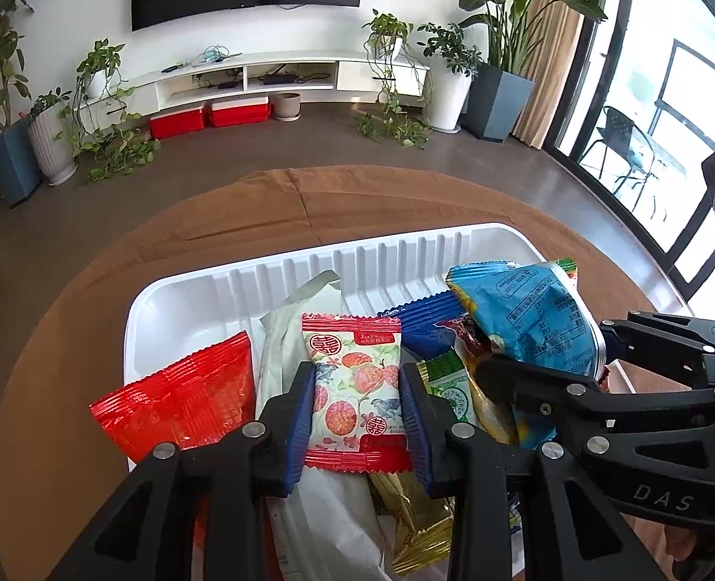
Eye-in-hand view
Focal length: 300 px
Quick one: how much further out is the surface at [310, 292] than the floral red-edged packet at pixel [351, 388]?
around 0.047 m
What is the depth value of the surface at [183, 234]?
around 0.211 m
I want the one farther from the camera, the surface at [205, 259] or the surface at [457, 437].
the surface at [205, 259]
I'd like the distance from the camera to the surface at [462, 109].
around 2.003 m
From the camera, how far is the surface at [200, 164]?
around 1.281 m
